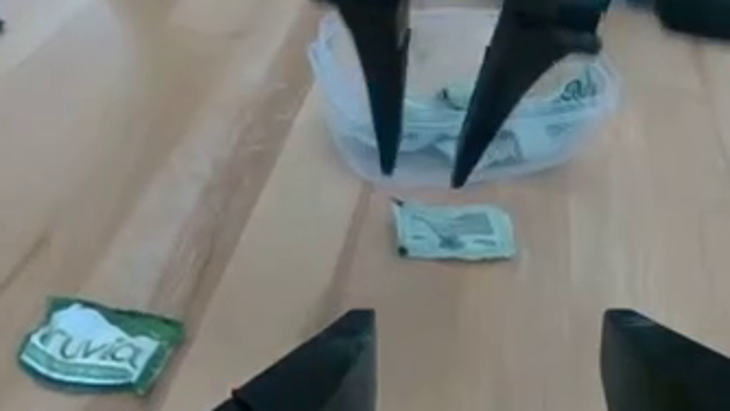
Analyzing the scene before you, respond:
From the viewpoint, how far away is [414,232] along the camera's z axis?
0.307m

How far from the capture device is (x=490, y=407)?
0.817ft

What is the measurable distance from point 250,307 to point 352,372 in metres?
0.192

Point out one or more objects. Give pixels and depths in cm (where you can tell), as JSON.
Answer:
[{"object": "clear bin", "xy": [471, 97]}, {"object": "crumpled packet", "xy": [103, 348], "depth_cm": 24.5}, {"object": "flat packet", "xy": [455, 230], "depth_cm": 31.1}]

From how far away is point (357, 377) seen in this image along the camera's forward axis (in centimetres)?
8.7

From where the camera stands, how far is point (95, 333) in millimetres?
250

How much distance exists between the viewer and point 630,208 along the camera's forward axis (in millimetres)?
340

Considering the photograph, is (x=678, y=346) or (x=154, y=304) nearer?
(x=678, y=346)

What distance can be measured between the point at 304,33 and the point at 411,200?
15.0 centimetres

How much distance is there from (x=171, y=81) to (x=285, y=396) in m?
0.319

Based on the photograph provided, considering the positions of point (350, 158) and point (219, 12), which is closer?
point (350, 158)

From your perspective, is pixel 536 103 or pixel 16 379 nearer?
pixel 16 379

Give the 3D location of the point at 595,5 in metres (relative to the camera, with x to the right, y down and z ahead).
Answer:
(0.076, -0.066, 0.229)

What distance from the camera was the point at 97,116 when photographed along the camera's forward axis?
0.343m

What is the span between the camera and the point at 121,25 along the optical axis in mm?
406

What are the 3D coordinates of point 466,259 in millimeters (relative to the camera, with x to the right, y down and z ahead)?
(44, 23, 302)

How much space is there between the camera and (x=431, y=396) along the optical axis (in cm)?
25.1

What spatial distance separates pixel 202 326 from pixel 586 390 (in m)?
0.144
